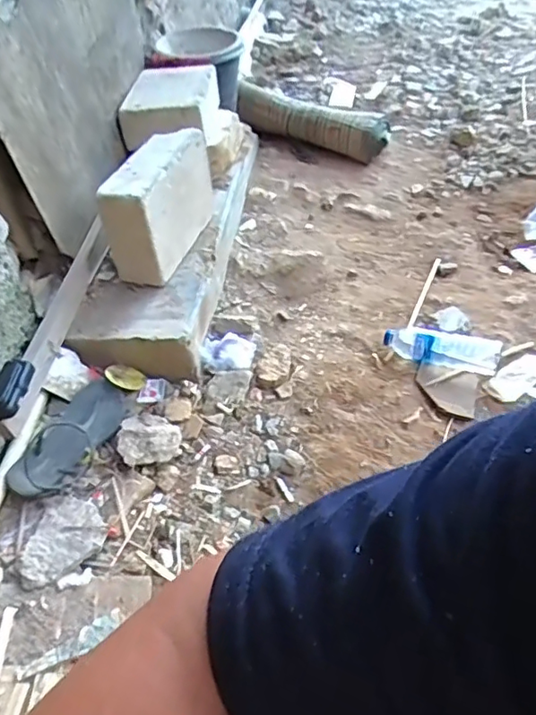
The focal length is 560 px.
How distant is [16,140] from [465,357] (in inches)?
33.49

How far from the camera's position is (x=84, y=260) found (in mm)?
1094

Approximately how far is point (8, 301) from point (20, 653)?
52.8 cm

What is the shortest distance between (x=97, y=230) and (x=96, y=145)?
0.21m

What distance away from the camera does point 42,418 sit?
96.9 centimetres

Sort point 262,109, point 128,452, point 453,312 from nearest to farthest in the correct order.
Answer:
point 128,452 < point 453,312 < point 262,109

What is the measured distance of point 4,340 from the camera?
35.90 inches

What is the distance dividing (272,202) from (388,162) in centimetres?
42.9

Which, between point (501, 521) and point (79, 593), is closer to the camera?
point (501, 521)

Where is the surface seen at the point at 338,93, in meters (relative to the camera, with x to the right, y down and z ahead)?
(0.259, -0.973, 2.081)

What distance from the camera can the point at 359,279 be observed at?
1.26 m

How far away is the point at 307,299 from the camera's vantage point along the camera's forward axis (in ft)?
3.99

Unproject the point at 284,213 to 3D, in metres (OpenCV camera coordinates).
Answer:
(0.043, -0.372, 1.461)

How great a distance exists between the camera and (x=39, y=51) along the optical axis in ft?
3.25

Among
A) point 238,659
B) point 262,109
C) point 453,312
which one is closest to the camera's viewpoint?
point 238,659

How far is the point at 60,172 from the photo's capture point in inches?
41.48

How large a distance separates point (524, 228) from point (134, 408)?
1.03 meters

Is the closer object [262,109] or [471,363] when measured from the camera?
[471,363]

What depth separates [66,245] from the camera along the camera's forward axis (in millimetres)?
1064

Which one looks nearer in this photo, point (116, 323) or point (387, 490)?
point (387, 490)

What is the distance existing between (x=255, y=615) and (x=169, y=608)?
1.69 inches

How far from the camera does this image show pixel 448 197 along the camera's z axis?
152.3 cm

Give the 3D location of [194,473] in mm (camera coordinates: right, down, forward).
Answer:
(-120, 190, 926)
